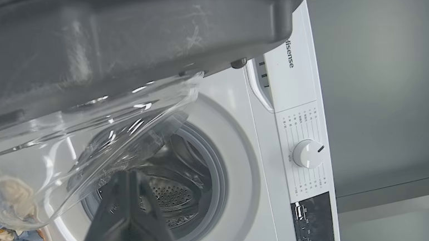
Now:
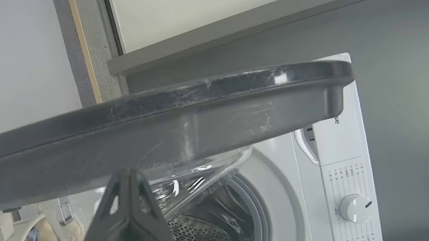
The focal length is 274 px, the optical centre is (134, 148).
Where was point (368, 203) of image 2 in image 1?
[320, 148]
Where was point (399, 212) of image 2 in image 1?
[350, 158]
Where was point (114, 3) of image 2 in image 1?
out of view
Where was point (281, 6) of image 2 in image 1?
out of view
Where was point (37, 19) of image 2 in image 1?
out of view
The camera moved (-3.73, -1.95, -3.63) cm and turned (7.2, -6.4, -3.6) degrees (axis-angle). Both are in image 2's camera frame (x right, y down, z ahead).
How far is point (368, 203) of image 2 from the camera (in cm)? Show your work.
Match in image 1: (320, 148)
Lens distortion: too large to triangulate
Depth by eye ≈ 47.8 cm
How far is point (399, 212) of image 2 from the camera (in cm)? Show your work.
Match in image 1: (350, 158)
Lens distortion: too large to triangulate
Depth by eye ≈ 120.6 cm
